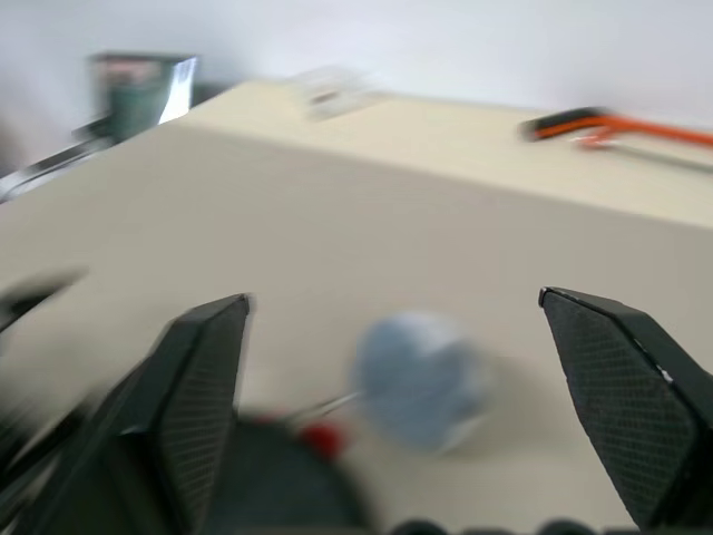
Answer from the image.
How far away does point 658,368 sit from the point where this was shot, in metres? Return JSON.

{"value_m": 0.066}

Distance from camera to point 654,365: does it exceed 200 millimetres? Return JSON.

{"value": false}

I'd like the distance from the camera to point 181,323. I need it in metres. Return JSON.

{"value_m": 0.079}

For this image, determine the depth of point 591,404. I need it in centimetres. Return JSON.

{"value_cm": 8.5}

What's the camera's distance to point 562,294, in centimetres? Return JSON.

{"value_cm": 9.8}

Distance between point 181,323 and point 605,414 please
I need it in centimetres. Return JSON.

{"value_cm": 7.9}

